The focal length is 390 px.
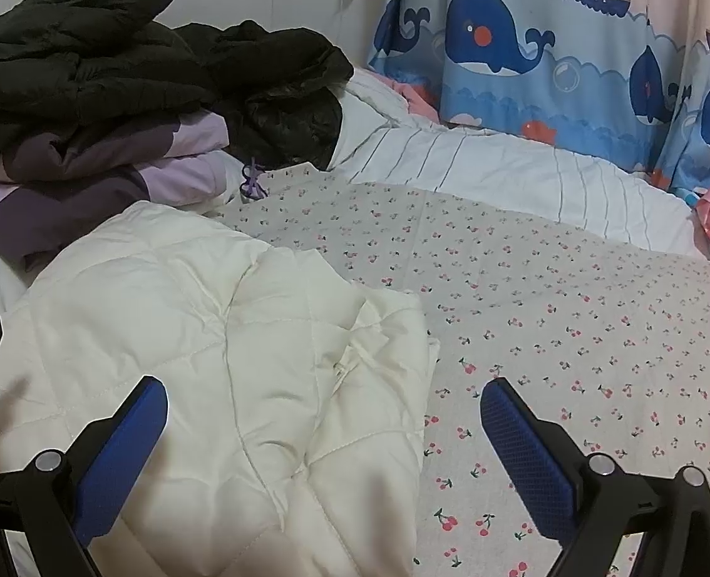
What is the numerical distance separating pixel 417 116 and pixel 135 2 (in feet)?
2.443

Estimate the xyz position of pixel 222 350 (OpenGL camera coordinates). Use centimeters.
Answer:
(-6.4, -3.1, -17.6)

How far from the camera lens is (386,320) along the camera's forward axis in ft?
0.944

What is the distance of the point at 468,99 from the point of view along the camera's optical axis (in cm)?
86.0

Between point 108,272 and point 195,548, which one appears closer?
point 195,548

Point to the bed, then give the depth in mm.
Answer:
[604, 315], 384 mm

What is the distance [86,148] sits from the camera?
264 millimetres

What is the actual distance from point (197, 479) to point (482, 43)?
101.7 cm

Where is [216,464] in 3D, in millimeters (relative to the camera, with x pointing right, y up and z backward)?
(-54, -72, -136)

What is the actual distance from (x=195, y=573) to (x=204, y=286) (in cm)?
16.0

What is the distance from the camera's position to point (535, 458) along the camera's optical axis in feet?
0.251

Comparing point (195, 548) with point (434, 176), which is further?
point (434, 176)

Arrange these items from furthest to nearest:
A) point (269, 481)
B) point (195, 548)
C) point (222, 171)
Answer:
point (222, 171)
point (269, 481)
point (195, 548)

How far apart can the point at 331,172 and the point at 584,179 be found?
53.7cm

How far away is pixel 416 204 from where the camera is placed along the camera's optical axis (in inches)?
23.84

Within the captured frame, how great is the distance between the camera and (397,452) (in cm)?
18.6

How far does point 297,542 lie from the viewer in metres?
0.131

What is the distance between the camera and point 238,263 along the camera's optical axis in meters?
0.237
